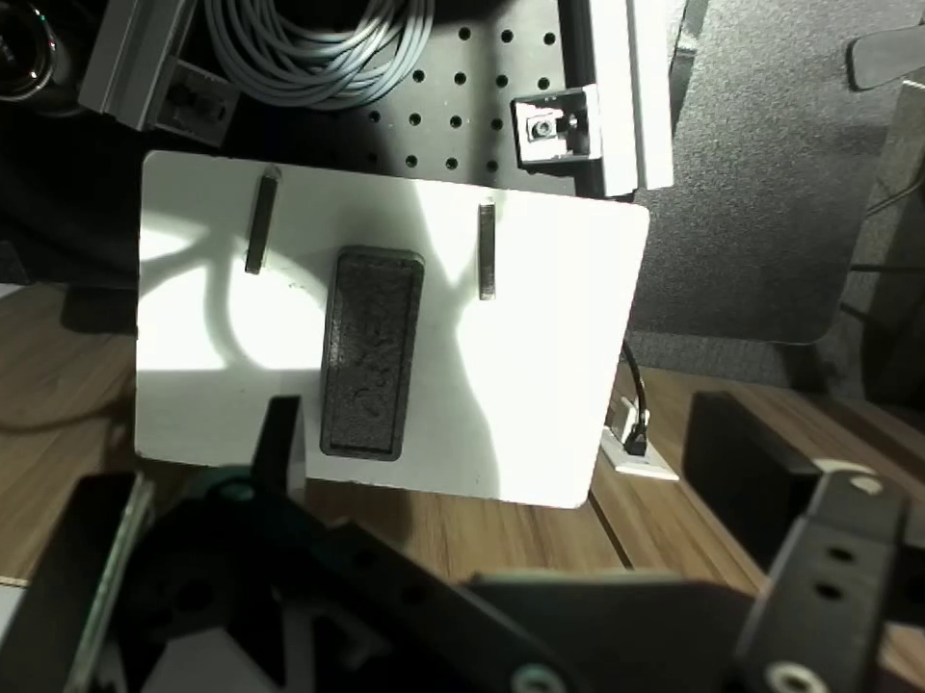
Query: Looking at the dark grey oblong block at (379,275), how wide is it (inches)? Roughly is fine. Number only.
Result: 2
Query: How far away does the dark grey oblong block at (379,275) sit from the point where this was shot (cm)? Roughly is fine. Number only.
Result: 42
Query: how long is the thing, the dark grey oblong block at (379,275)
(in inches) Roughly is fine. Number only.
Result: 5
